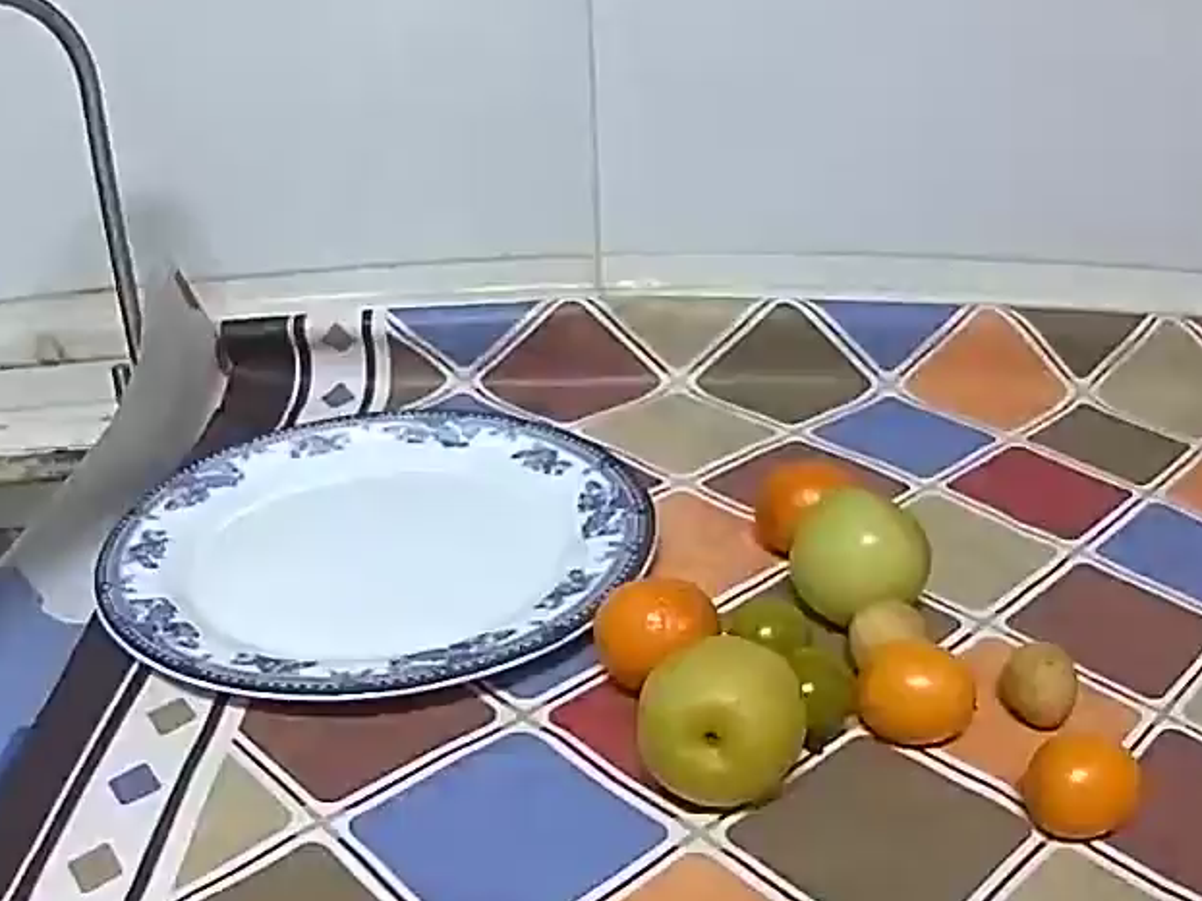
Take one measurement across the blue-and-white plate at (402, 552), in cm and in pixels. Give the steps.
Real span ≈ 21.5 cm
Opposite edges: (97, 588), (652, 525)
Span in the image = √((652 - 97)² + (588 - 525)²) = 559 px
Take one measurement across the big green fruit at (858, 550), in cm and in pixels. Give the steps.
Real span ≈ 4.8 cm
Opposite edges: (793, 576), (921, 526)
Span in the image = √((921 - 793)² + (576 - 526)²) = 137 px
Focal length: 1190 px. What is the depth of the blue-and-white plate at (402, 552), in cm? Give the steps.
Depth = focal length · real span / span in the image = 1190 · 21.5 / 559 = 45.8 cm
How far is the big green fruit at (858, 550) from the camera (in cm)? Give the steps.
Depth = focal length · real span / span in the image = 1190 · 4.8 / 137 = 41.7 cm
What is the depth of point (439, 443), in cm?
53.5
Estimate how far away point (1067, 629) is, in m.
0.403
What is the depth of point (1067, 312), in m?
0.569
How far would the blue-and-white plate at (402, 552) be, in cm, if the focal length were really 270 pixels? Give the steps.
Depth = focal length · real span / span in the image = 270 · 21.5 / 559 = 10.4 cm
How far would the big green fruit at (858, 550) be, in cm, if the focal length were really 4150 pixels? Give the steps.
Depth = focal length · real span / span in the image = 4150 · 4.8 / 137 = 145.4 cm
